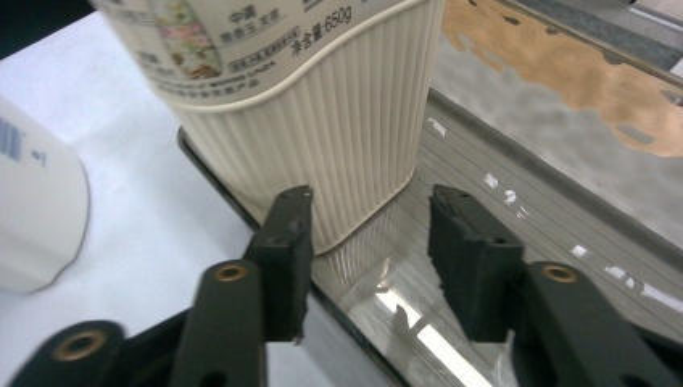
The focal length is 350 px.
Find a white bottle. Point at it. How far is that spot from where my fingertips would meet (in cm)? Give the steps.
Where the fingertips would meet: at (368, 213), depth: about 11.2 cm
White bottle: at (44, 184), depth: about 18.1 cm
Forward = object depth - fingertip depth = 18.1 - 11.2 = 6.9 cm
Right of the fingertips: about -16.4 cm
Down from the fingertips: about -1.1 cm
Straight-line distance = sqrt(forward^2 + right^2 + down^2) = sqrt(6.9^2 + (-16.4)^2 + (-1.1)^2) = 17.8 cm
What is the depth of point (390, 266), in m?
0.18
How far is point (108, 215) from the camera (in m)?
0.21
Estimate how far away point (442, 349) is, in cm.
16.1
